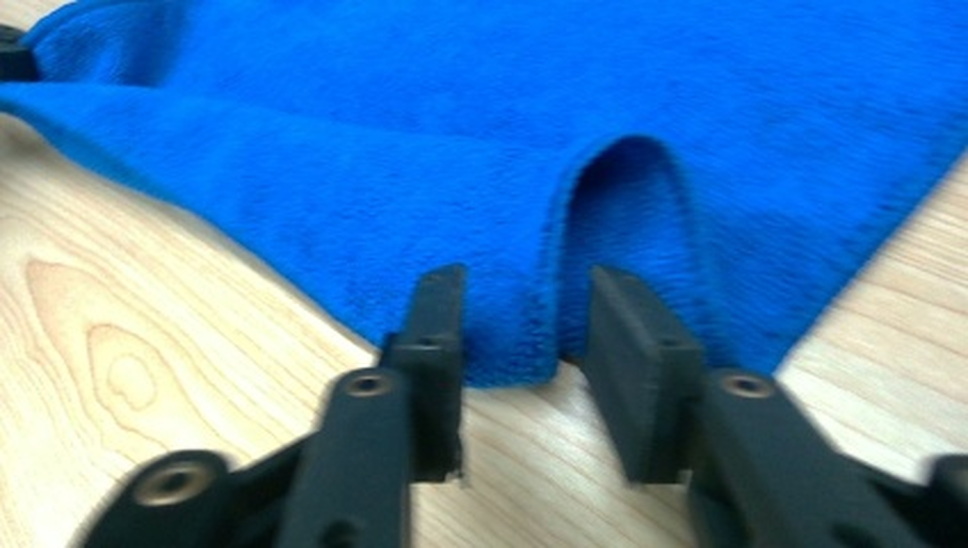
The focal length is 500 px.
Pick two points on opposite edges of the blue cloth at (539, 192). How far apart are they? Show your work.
Physical size: about 23.7 cm
Edges: (147, 192), (925, 192)
Size in the image = 925 - 147 = 778 px
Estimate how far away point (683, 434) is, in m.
0.072
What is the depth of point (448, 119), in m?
0.162
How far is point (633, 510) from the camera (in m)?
0.101
